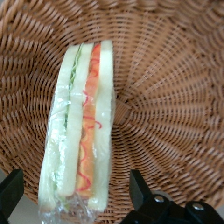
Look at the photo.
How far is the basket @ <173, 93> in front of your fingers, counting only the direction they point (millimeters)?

49 millimeters.

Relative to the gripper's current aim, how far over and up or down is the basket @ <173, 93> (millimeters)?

104 millimeters right; 68 millimeters up.

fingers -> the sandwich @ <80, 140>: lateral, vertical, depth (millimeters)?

4 millimeters right; 38 millimeters up; 24 millimeters back.

